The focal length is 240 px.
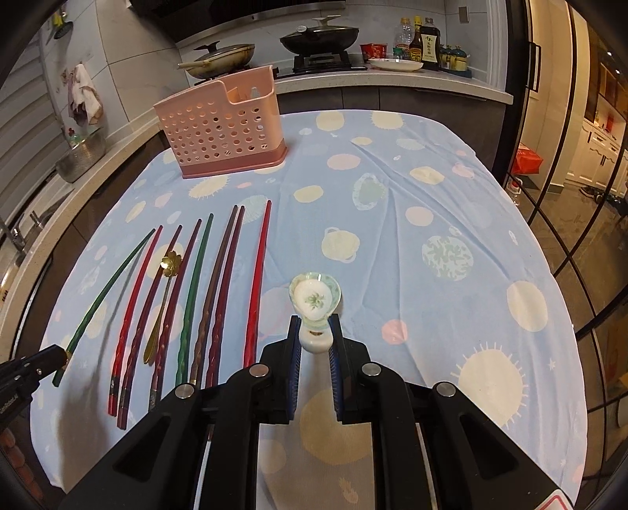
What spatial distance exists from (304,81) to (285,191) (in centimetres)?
55.9

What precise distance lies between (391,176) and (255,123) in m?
0.191

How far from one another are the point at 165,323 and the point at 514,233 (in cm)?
36.2

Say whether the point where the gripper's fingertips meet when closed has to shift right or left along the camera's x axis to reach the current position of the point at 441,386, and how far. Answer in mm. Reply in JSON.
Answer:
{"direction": "right", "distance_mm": 39}

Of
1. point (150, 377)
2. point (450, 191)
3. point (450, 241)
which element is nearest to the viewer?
point (150, 377)

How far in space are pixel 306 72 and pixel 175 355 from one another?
89.3 cm

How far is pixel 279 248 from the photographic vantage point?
22.1 cm

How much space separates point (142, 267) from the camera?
231 mm

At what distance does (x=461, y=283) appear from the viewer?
0.174m

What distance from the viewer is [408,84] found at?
562 millimetres

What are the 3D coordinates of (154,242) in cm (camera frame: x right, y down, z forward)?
(-20.2, -2.7, 25.6)

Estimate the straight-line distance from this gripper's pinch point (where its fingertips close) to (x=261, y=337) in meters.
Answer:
0.058

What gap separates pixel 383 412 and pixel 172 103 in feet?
1.288

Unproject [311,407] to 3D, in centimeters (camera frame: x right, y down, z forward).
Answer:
(-0.3, 9.1, 13.4)

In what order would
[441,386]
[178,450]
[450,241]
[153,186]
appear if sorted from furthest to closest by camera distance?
1. [153,186]
2. [450,241]
3. [441,386]
4. [178,450]

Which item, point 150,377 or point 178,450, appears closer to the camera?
point 178,450

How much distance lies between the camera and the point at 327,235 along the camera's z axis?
8.84 inches

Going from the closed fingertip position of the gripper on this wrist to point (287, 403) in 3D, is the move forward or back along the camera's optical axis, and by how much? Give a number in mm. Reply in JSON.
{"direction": "back", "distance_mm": 64}

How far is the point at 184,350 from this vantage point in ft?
0.541

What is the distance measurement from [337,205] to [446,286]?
0.449 ft

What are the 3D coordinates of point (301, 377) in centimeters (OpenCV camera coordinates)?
(-0.9, 7.5, 14.8)

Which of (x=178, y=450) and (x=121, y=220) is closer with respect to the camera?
(x=178, y=450)

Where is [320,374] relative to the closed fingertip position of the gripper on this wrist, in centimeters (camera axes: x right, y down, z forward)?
(0.2, 3.5, 1.9)

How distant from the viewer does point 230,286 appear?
7.89 inches

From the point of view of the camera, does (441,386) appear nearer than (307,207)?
Yes

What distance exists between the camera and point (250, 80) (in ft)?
0.882

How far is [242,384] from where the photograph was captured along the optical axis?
0.219 feet
